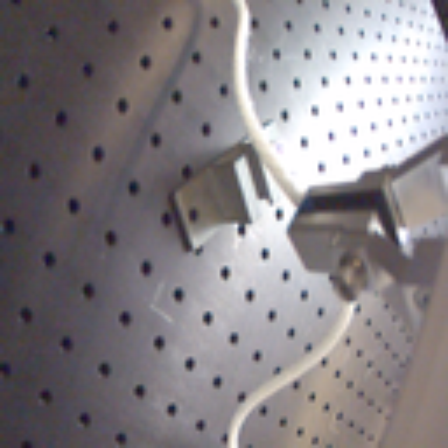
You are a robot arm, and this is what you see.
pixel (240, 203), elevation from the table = 23 millimeters
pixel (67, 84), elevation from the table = 0 millimeters
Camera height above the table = 192 millimeters
